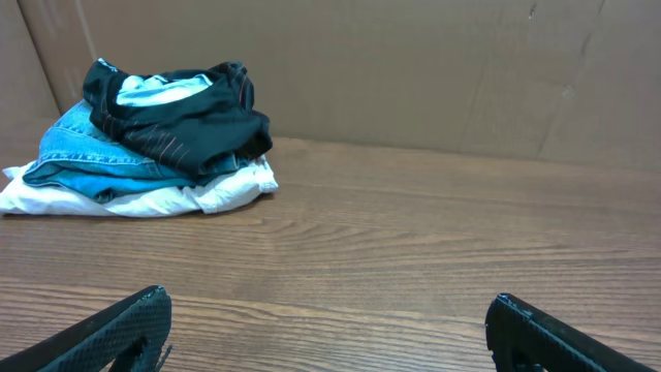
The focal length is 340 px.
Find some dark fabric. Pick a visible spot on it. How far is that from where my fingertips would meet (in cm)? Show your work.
Where the fingertips would meet: pixel (329, 305), depth ≈ 9.5 cm
Dark fabric: pixel (198, 128), depth ≈ 38.1 cm
Forward = object depth - fingertip depth = 38.1 - 9.5 = 28.6 cm
Right of the fingertips ≈ -15.1 cm
Down from the fingertips ≈ -10.0 cm
Straight-line distance = sqrt(forward^2 + right^2 + down^2) = sqrt(28.6^2 + (-15.1)^2 + (-10.0)^2) = 33.9 cm
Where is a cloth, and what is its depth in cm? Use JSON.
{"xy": [230, 191], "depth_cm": 39.1}
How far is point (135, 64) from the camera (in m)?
0.58
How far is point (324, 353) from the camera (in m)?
0.26
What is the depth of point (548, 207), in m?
0.48
